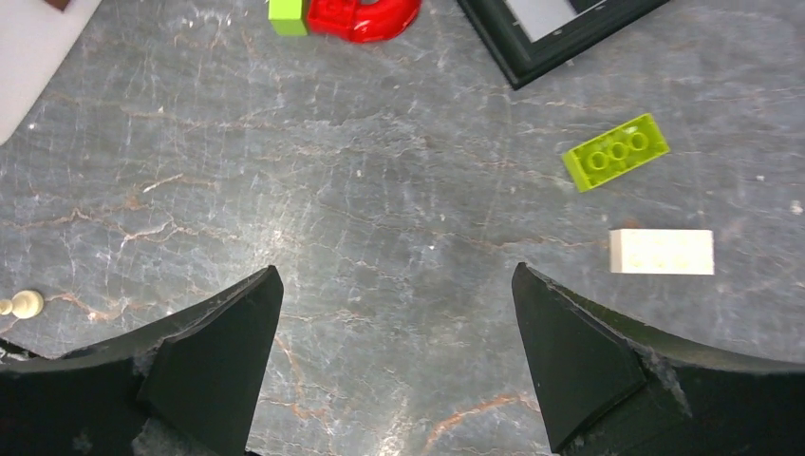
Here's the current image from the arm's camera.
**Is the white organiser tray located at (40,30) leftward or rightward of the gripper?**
left

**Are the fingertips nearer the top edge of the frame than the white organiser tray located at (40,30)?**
no

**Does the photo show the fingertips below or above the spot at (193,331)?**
above

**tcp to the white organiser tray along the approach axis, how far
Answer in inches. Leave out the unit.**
8.9

